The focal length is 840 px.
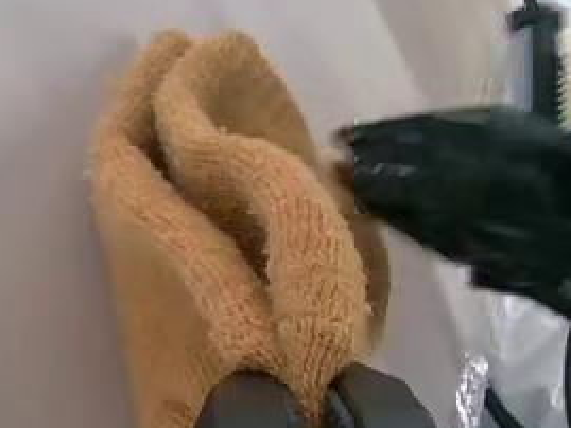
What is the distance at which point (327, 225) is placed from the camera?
10.4 cm

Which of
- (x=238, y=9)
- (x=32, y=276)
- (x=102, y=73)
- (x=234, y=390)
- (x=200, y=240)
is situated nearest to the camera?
(x=234, y=390)

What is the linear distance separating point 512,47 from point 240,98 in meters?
0.090

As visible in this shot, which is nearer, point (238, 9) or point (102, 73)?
point (102, 73)

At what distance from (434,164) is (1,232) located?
93mm

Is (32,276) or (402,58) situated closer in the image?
(32,276)

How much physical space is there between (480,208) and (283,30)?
0.115m

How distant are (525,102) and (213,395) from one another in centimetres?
17.5

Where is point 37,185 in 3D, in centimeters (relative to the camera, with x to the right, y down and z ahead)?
(-4.8, -0.5, 16.1)

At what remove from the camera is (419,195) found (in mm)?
187

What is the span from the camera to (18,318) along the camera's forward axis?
0.145 meters

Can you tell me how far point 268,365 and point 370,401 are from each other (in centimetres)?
1.3

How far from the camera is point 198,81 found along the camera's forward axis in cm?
17.0

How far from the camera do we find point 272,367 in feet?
0.294

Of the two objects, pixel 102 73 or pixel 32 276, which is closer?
pixel 32 276

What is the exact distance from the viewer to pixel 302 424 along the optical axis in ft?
0.268

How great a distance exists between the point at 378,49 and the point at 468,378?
0.447 feet

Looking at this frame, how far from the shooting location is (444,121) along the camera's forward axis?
191mm

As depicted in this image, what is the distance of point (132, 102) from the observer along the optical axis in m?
0.170

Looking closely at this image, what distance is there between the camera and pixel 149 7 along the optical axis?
21.8cm

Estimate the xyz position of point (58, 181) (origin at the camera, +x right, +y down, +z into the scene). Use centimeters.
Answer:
(-4.6, -0.6, 16.7)

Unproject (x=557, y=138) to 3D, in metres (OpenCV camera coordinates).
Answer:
(0.062, -0.017, 0.202)

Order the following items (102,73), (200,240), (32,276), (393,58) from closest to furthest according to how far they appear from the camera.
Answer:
(200,240)
(32,276)
(102,73)
(393,58)
